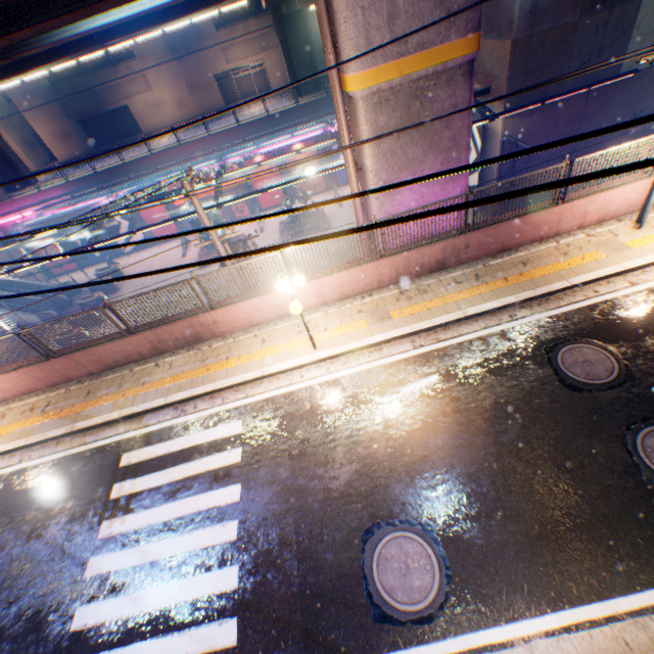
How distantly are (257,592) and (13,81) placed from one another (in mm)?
38965

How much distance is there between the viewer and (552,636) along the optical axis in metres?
4.44

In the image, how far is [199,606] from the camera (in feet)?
18.5

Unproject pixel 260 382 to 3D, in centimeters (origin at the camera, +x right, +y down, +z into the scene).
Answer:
(-180, 150, 879)

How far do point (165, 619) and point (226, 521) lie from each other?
1657mm

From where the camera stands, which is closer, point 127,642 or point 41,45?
point 127,642

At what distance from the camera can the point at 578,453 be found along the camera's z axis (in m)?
5.87

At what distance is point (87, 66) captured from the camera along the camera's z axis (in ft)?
125

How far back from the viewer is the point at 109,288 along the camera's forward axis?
87.2ft

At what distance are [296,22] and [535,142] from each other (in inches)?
966

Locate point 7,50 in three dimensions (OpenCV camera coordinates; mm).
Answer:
(-12749, -11035, 13055)

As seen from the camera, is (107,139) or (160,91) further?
(107,139)

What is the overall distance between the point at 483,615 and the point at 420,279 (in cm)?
756

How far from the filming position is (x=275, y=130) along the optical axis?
87.1 ft

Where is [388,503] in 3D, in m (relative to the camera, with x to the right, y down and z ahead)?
(1.14, 3.26, 6.05)

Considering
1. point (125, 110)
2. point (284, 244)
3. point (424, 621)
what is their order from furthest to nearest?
point (125, 110)
point (424, 621)
point (284, 244)

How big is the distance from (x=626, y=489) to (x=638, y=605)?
1.58m

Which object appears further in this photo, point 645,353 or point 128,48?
point 128,48

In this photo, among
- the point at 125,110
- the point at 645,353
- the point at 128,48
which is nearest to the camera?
the point at 645,353

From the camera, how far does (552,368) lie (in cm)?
710

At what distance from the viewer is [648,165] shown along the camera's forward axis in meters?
1.51

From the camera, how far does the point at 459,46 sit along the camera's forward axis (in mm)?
7531

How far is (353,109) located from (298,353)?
6.47 meters
